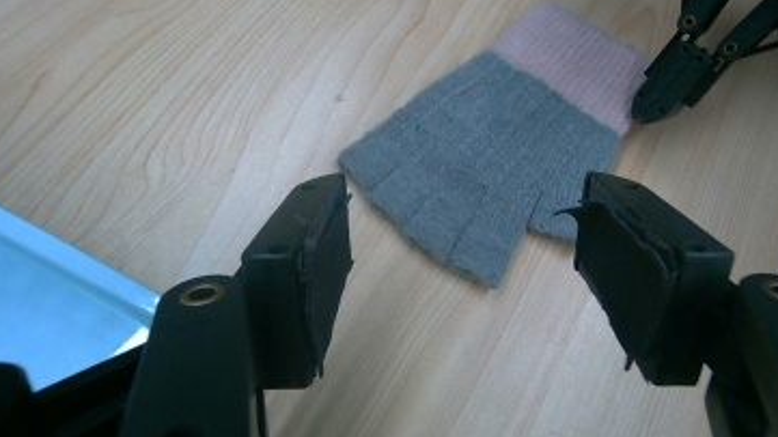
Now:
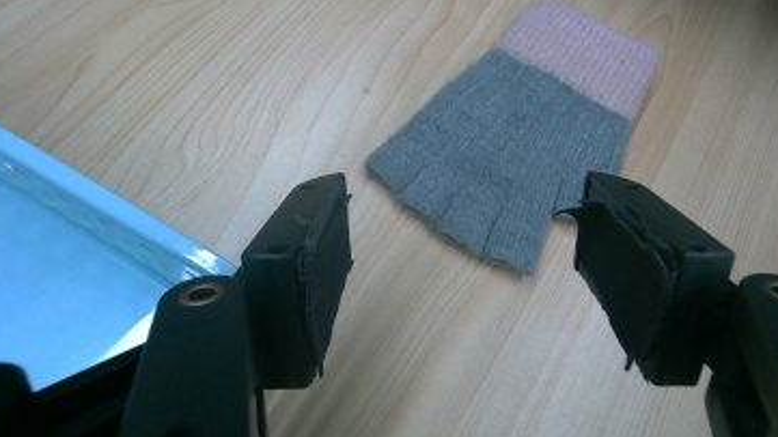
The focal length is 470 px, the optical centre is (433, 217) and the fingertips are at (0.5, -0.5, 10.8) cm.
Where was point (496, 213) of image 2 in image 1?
[466, 221]
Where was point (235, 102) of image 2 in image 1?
[201, 115]
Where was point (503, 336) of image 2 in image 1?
[487, 353]
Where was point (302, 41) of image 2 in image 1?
[271, 48]
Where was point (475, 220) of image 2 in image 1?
[443, 226]
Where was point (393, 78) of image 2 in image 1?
[366, 84]
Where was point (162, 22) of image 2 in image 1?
[122, 33]
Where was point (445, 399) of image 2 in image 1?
[426, 422]
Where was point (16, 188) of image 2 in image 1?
out of view
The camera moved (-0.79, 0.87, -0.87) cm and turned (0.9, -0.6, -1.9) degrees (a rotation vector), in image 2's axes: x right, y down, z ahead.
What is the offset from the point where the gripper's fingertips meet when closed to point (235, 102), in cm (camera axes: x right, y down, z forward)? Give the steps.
In image 1: (201, 115)
Lens distortion: small
With the camera's turn undone = (201, 115) rotated by (-0.9, 0.6, 1.9) degrees = (211, 116)
Shift in x = 211 - 235 = -24 px
Pixels from centre = 211 - 433 = -222 px
Depth = (focal length × move right - pixels from centre × move ahead) / shift = (470 × (-0.79) - (-222) × (-0.87)) / (-24) = (-371.3 - 193.14) / (-24) = -564.44 / (-24) = 23.5 cm
Right of the camera = (x - centre x) × depth / focal length = (235 - 433) × 23.5 / 470 = -9.9 cm
Down from the camera = (y - centre y) × depth / focal length = (102 - 217) × 23.5 / 470 = -5.8 cm
From the fingertips = (right, down, depth) - fingertips = (-9.9, -5.8, 23.5) - (0.5, -0.5, 10.8) = (-10.4, -5.3, 12.7) cm
Between the fingers? no
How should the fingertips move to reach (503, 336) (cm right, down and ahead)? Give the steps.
In image 1: (487, 353)
Lens distortion: small
With the camera's turn undone = (487, 353) rotated by (-0.9, 0.6, 1.9) degrees = (488, 363)
Shift in y = 363 - 336 = 27 px
Pixels from centre = 363 - 217 = 146 px
Depth = (focal length × move down - pixels from centre × move ahead) / shift = (470 × 0.87 - 146 × (-0.87)) / 27 = (408.9 - (-127.02)) / 27 = 535.92 / 27 = 19.8 cm
Right of the camera = (x - centre x) × depth / focal length = (503 - 433) × 19.8 / 470 = 2.9 cm
Down from the camera = (y - centre y) × depth / focal length = (336 - 217) × 19.8 / 470 = 5.0 cm
From the fingertips = (right, down, depth) - fingertips = (2.9, 5.0, 19.8) - (0.5, -0.5, 10.8) = (2.4, 5.5, 9.0) cm
Between the fingers? no
